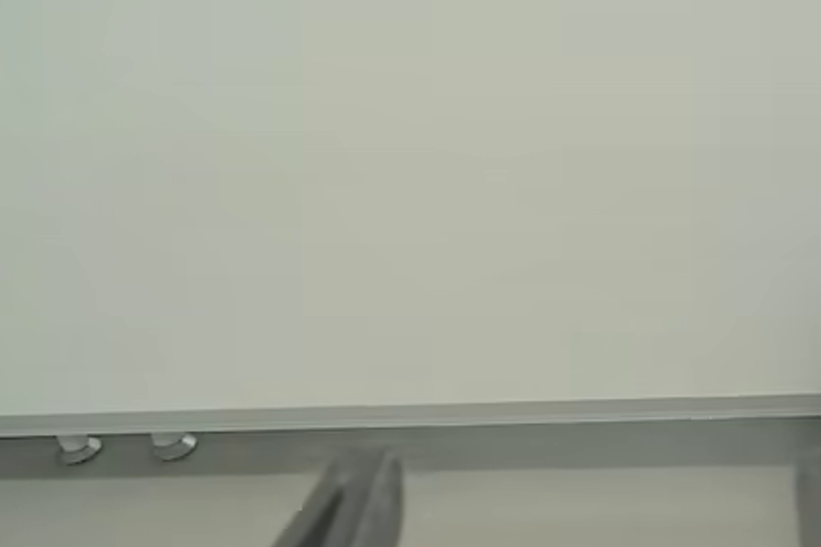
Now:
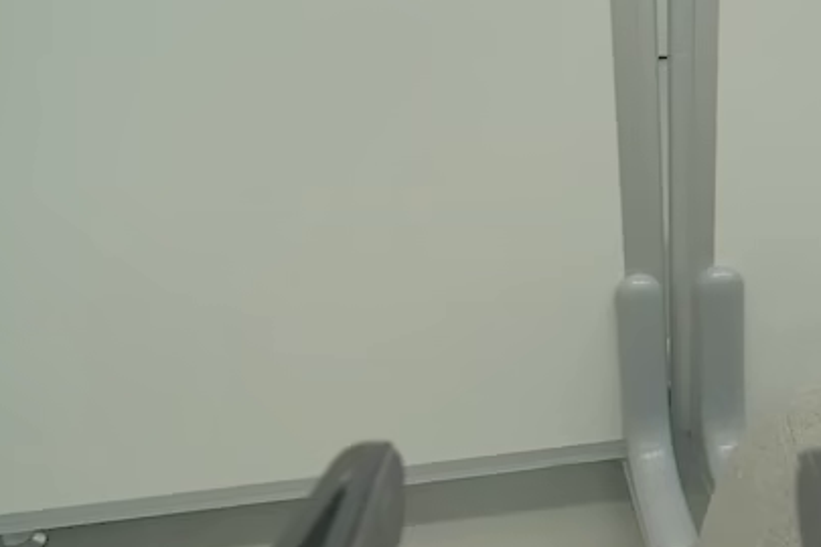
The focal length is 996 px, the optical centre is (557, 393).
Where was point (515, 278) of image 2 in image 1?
[741, 187]
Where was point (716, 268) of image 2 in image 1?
out of view
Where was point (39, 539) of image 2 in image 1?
[185, 443]
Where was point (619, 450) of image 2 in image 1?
out of view
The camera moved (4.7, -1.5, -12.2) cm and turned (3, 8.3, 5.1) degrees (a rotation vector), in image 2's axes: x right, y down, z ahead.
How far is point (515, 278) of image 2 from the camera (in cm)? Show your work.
In image 1: (741, 187)
Lens distortion: small
With the camera's turn undone = (741, 187) rotated by (-3, -8.3, -5.1) degrees = (578, 235)
Parallax in x = 578 − 515 = 63 px
Pixels from centre = 578 − 557 = 21 px
Depth = (focal length × move right − pixels from centre × move ahead) / parallax = (996 × 4.7 − 21 × (-12.2)) / 63 = (4681.2 − (-256.2)) / 63 = 4937.4 / 63 = 78.4 cm
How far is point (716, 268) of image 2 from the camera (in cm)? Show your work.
In image 1: out of view, so can't triangulate
Depth ≈ 80.0 cm
